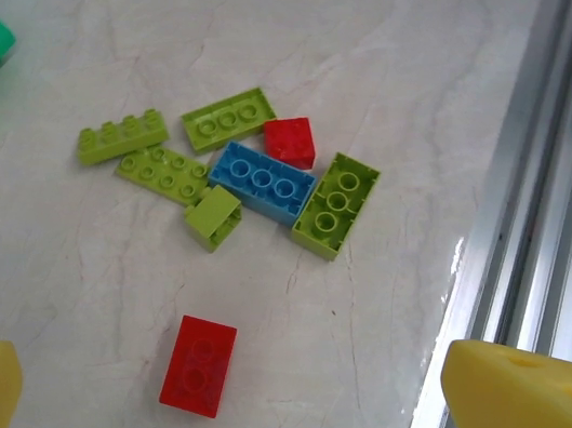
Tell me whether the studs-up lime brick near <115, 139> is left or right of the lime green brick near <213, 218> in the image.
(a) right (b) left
b
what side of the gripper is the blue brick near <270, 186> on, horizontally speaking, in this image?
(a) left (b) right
b
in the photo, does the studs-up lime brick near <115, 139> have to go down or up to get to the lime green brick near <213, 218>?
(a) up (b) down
b
